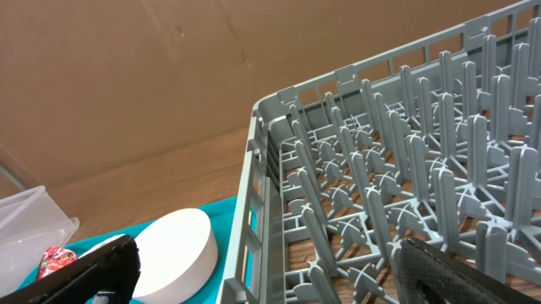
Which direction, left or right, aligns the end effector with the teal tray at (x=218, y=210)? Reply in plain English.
Looks like left.

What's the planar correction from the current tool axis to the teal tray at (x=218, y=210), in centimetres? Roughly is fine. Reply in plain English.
The gripper should go 8 centimetres left and 18 centimetres down.

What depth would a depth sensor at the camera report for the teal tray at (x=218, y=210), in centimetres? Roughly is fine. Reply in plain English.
I'd say 41 centimetres.

